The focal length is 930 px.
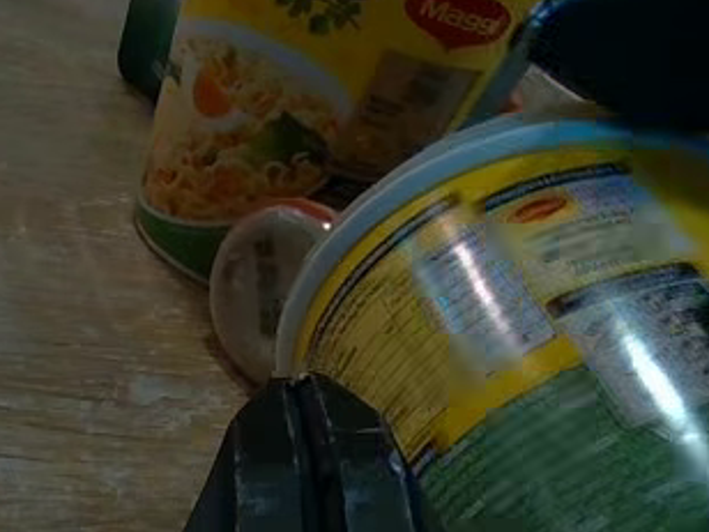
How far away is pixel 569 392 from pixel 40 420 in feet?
0.351

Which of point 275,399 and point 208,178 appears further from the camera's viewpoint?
point 208,178

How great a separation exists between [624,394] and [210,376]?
0.120 m

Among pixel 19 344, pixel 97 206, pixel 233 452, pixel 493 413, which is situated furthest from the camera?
pixel 97 206

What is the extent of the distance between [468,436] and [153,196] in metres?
0.153

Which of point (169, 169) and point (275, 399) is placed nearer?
point (275, 399)

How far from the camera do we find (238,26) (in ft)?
0.712

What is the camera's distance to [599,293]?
0.411 ft

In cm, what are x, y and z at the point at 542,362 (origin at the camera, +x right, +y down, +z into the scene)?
(2.4, 1.2, 12.0)

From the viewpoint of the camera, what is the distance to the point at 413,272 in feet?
0.456

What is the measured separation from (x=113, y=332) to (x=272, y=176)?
0.182 feet

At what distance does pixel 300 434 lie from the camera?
91mm

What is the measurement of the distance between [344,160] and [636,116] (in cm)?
8.1

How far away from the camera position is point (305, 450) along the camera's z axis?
0.089 metres

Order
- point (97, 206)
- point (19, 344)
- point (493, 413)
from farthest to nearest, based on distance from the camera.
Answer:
point (97, 206) > point (19, 344) > point (493, 413)

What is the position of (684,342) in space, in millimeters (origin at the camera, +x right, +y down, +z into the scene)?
(40, 9, 117)

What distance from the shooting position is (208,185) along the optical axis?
0.234 metres

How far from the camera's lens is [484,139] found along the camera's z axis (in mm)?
160

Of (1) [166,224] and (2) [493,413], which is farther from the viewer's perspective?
(1) [166,224]

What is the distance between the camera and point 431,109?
224mm

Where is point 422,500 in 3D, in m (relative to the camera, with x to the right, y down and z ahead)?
(0.006, 0.021, 0.081)

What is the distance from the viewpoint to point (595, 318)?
0.400 ft

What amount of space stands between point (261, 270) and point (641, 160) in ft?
0.299
